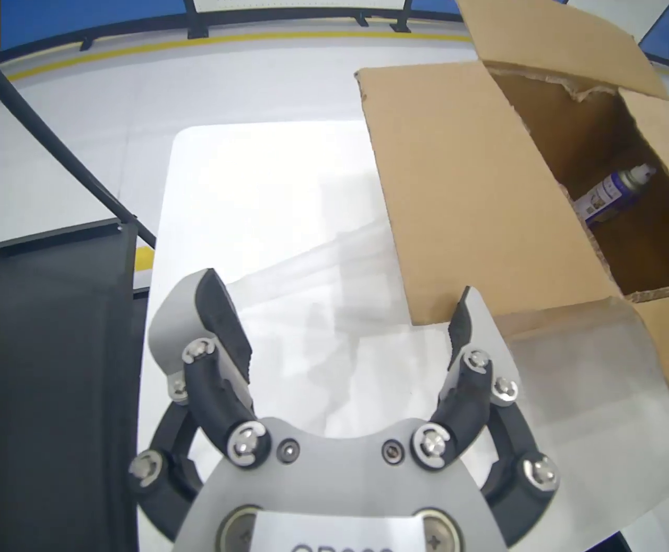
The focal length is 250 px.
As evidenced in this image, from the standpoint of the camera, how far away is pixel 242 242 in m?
0.301

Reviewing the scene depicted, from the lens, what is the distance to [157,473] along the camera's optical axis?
61 mm

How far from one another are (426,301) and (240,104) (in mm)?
1621

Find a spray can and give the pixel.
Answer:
(612, 191)

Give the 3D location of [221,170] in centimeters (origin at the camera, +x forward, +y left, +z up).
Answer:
(34.3, 16.6, 14.8)

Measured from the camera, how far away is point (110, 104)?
1.233 m

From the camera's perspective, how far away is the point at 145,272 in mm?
902

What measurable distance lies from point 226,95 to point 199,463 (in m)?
1.701

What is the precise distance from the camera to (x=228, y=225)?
0.308 metres

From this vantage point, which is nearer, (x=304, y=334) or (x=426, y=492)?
(x=426, y=492)

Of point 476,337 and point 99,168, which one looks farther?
point 99,168

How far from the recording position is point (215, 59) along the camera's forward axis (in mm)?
1473

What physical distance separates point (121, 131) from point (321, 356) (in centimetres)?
160.7

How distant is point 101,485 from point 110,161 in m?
1.318

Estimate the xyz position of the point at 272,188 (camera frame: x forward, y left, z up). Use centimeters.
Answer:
(33.6, 9.2, 11.8)

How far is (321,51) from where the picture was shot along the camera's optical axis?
1599 millimetres

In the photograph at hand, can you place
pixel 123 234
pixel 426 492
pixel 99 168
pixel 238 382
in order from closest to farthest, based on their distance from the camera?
1. pixel 426 492
2. pixel 238 382
3. pixel 123 234
4. pixel 99 168

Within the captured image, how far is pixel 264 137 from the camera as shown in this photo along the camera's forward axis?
0.374 metres
